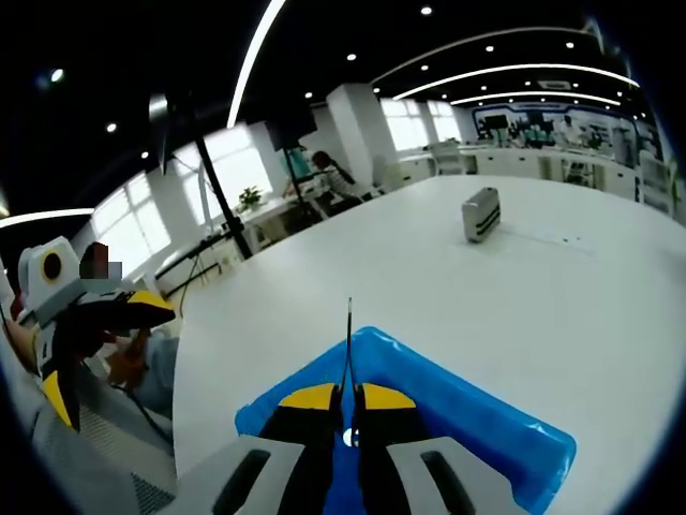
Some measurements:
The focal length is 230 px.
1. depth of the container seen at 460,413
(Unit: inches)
4.0in
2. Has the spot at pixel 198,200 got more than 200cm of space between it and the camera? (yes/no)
yes
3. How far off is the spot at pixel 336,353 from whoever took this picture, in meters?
0.152m
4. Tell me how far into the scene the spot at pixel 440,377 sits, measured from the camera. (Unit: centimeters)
10.9cm
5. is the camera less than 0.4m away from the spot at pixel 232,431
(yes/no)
yes
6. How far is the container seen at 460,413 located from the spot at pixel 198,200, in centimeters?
429.4cm
